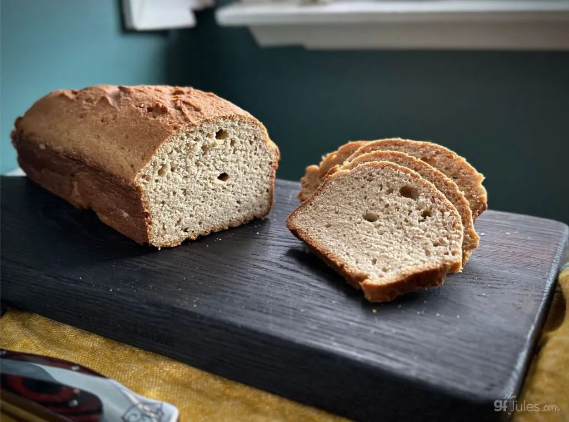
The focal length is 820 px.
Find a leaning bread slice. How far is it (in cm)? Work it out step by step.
Position in the image: (382, 229)
Opposite edges: (300, 205), (460, 253)
Span in the image = √((460 - 300)² + (253 - 205)²) = 167 px
True span ≈ 10.2 cm
Depth = focal length · true span / span in the image = 820 · 10.2 / 167 = 50.1 cm
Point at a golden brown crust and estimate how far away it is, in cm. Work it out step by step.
Position in the image: (114, 147)
Opposite edges: (18, 154), (266, 133)
Span in the image = √((266 - 18)² + (154 - 133)²) = 249 px
True span ≈ 16.7 cm
Depth = focal length · true span / span in the image = 820 · 16.7 / 249 = 55.0 cm
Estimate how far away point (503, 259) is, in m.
0.514
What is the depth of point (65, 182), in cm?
59.1
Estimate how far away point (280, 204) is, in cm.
60.0
